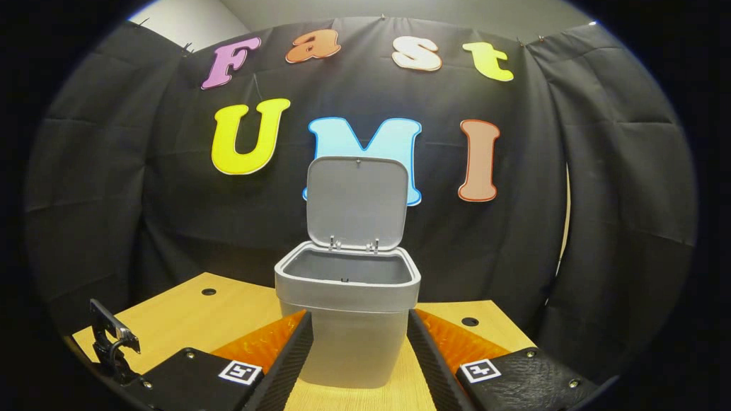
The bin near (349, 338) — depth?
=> approx. 25.1 centimetres
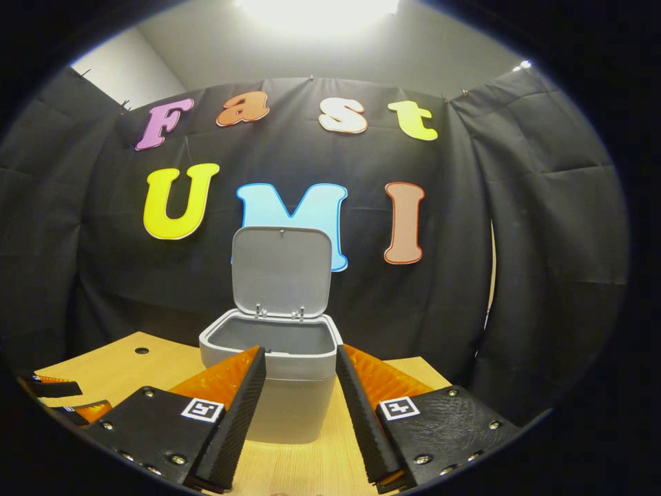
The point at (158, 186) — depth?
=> approx. 58.8 centimetres
